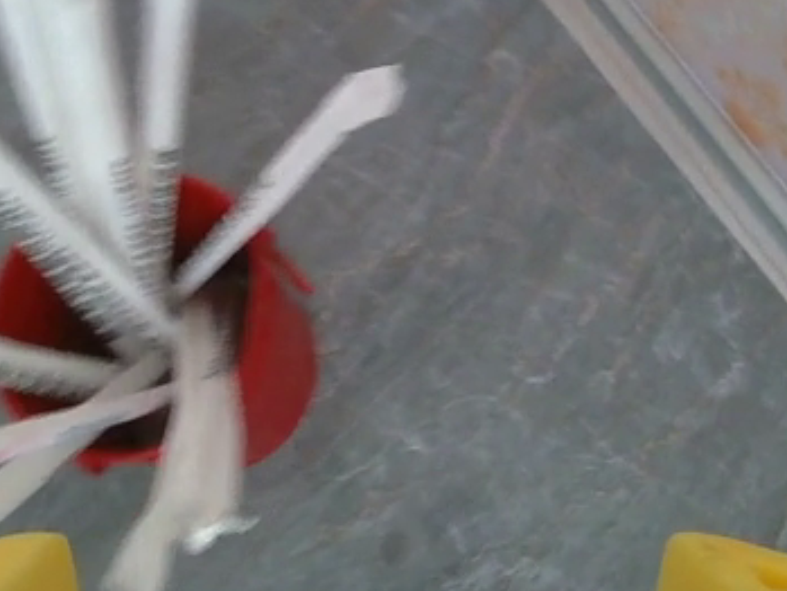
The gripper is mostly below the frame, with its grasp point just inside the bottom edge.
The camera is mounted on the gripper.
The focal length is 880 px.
1. Which one's closer to my fingers, the white stick at (368, 93) or the red cup at (28, 312)?
the white stick
